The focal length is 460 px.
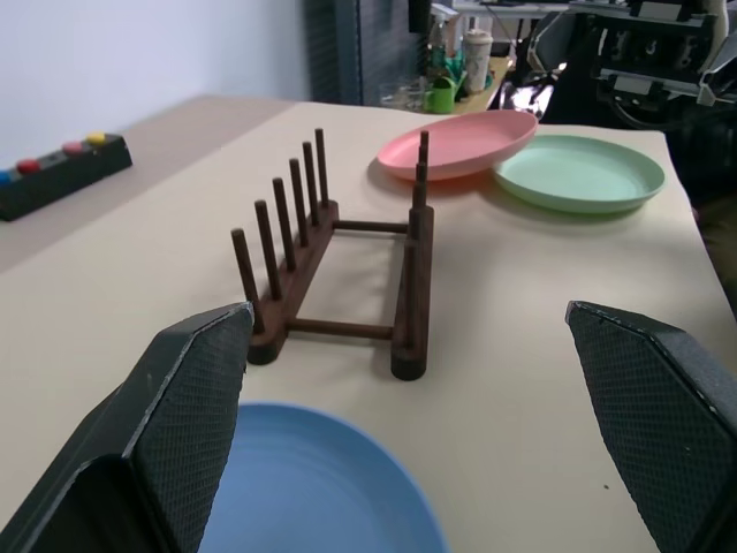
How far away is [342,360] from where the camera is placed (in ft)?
0.98

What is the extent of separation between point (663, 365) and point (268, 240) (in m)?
0.28

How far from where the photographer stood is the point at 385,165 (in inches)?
20.70

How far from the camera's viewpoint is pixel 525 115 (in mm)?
568

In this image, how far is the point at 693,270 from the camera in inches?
14.58

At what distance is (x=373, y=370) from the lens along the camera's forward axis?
0.29 metres

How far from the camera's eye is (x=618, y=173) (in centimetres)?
52.0

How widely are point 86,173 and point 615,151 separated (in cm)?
65.6

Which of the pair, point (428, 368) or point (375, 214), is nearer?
point (428, 368)

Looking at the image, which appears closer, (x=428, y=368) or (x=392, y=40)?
(x=428, y=368)

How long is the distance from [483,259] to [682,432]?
33.1 centimetres

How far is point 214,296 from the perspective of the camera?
360mm

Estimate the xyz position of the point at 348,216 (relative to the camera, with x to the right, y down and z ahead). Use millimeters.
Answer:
(-19, -65, 464)

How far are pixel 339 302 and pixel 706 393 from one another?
11.53 inches

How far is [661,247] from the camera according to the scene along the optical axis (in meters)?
0.40

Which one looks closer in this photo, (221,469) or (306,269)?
(221,469)

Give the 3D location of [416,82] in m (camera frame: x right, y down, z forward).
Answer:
(0.138, -0.557, 1.277)
